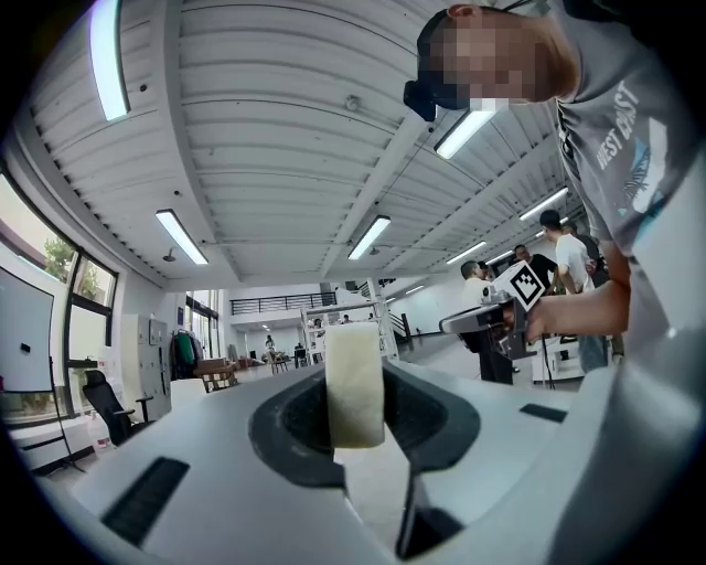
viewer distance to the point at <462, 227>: 136in
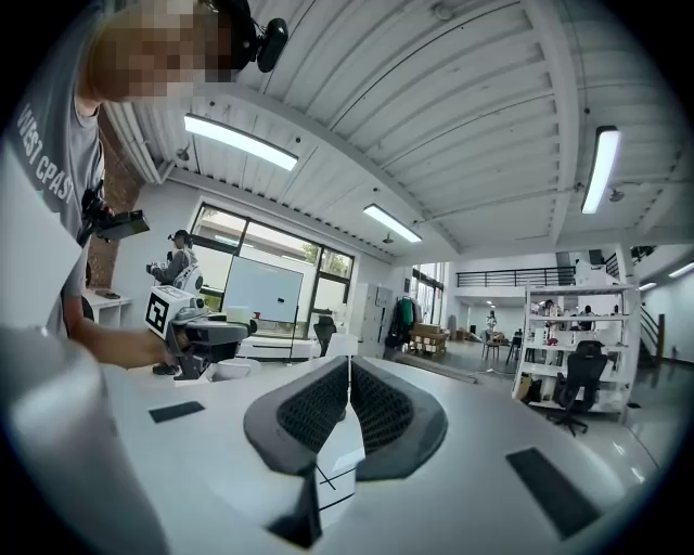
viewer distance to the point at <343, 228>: 138in
